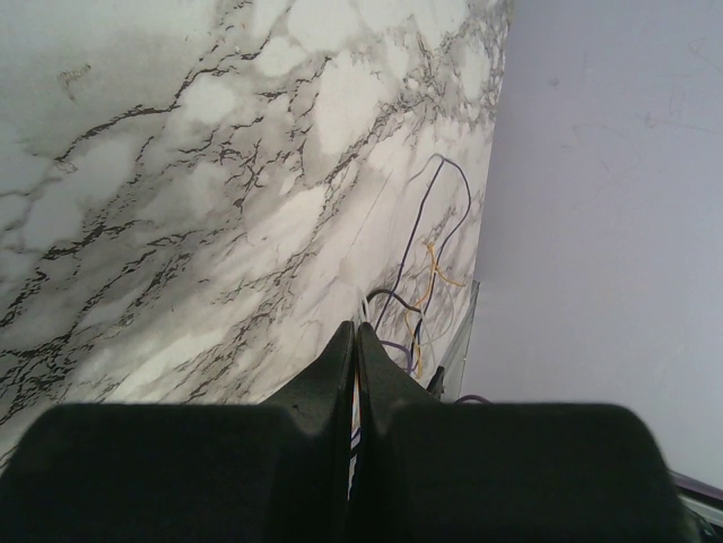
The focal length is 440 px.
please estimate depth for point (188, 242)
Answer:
about 138 mm
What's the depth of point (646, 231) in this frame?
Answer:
about 601 mm
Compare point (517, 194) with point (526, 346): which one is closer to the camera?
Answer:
point (517, 194)
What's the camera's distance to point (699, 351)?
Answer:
about 637 mm
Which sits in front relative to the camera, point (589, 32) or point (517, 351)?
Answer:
point (589, 32)
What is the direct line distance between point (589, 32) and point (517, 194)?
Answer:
about 218 mm
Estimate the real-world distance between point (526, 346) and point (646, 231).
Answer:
about 263 mm
